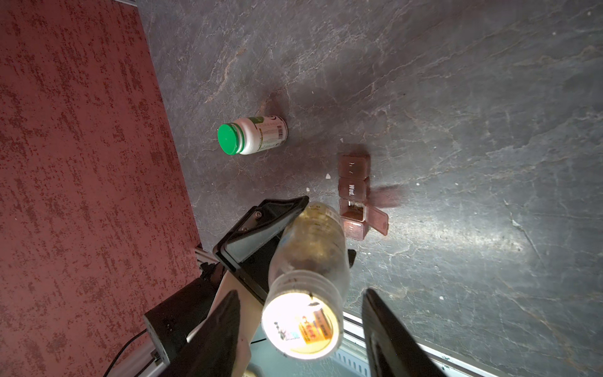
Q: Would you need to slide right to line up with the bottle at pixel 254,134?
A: no
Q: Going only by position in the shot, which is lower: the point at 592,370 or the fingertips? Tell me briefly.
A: In the shot, the point at 592,370 appears lower than the fingertips.
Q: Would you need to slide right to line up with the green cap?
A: no
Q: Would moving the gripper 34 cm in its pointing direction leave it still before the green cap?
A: no
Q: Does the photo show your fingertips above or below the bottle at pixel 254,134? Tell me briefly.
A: In the photo, the fingertips are below the bottle at pixel 254,134.
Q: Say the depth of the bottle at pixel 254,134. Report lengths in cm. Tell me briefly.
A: Approximately 30.3 cm.
